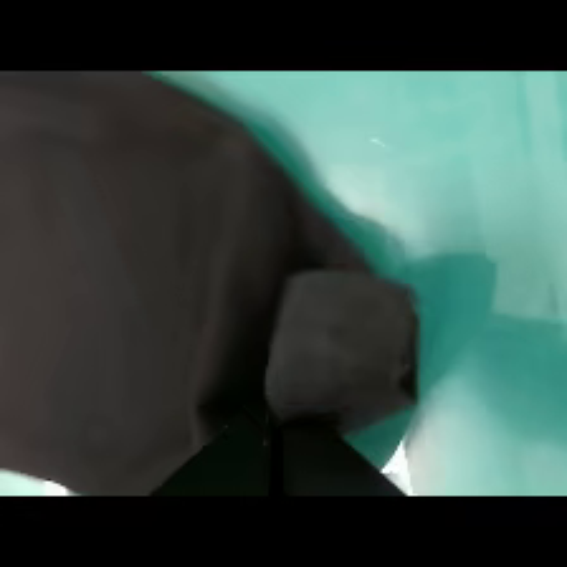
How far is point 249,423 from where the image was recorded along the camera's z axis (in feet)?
0.463

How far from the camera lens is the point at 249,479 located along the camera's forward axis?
117mm

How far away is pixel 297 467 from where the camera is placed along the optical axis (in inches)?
4.79

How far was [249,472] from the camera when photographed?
0.388 feet

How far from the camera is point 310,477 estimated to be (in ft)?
0.371
